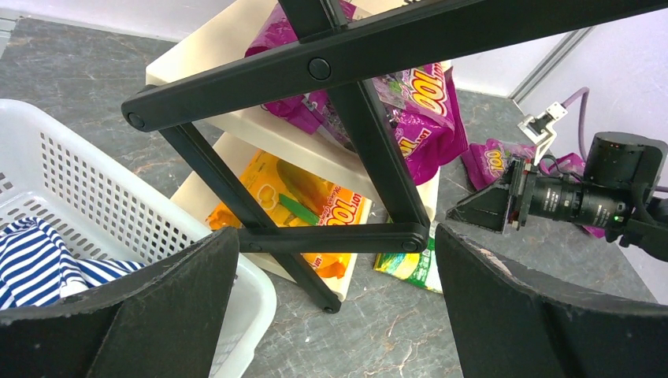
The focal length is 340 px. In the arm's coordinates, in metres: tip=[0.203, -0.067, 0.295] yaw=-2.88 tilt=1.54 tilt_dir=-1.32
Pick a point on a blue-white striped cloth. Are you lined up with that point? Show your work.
Blue-white striped cloth: pixel (42, 275)
Spot straight below the gripper: (264, 339)
Gap right in the image ~ -0.196 m
Gap up in the image ~ 0.048 m
Image right, in the arm's axes = (cos(yaw), sin(yaw)) = (cos(-2.88), sin(-2.88)) = (-0.966, -0.259)
Image up, in the arm's axes = (-sin(yaw), cos(yaw)) = (0.259, -0.966)
Move = gap right * image right + gap up * image up = -0.196 * (-0.966, -0.259) + 0.048 * (0.259, -0.966) = (0.202, 0.004) m
Goal = tip + move = (0.203, -0.067) + (0.202, 0.004) = (0.405, -0.063) m
Length of the move = sqrt(0.202**2 + 0.004**2) = 0.202 m
Lined up (within 0.02 m)? 0.202 >= 0.02, so no
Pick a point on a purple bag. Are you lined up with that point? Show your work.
Purple bag: pixel (416, 90)
Spot straight below the gripper: (264, 339)
Gap right in the image ~ 0.070 m
Gap up in the image ~ 0.146 m
Image right, in the arm's axes = (cos(yaw), sin(yaw)) = (cos(-2.88), sin(-2.88)) = (-0.966, -0.259)
Image up, in the arm's axes = (-sin(yaw), cos(yaw)) = (0.259, -0.966)
Move = gap right * image right + gap up * image up = 0.070 * (-0.966, -0.259) + 0.146 * (0.259, -0.966) = (-0.030, -0.159) m
Goal = tip + move = (0.203, -0.067) + (-0.030, -0.159) = (0.173, -0.226) m
Length of the move = sqrt((-0.030)**2 + (-0.159)**2) = 0.162 m
Lined up (within 0.02 m)? 0.162 >= 0.02, so no
